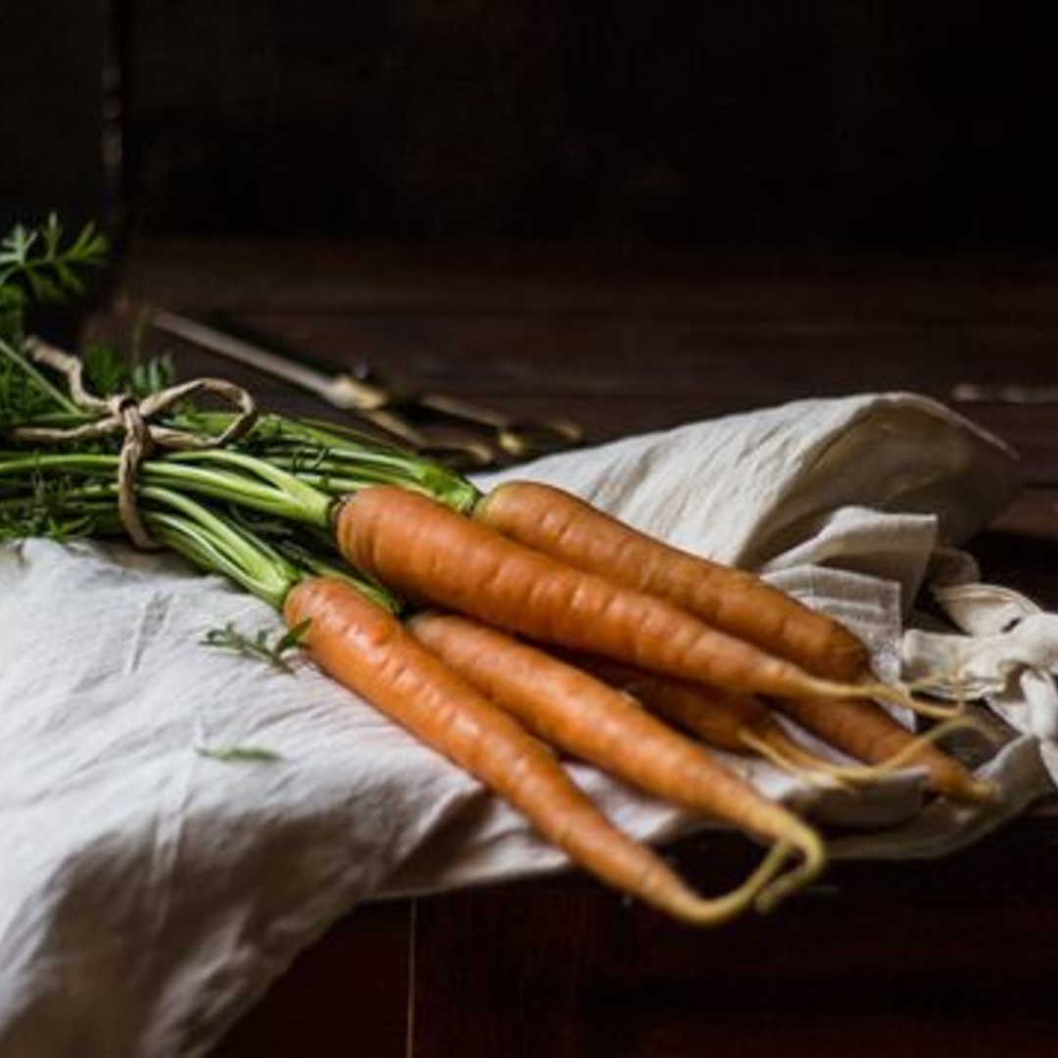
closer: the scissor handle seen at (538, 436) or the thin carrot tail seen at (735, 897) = The thin carrot tail.
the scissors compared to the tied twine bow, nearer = The tied twine bow.
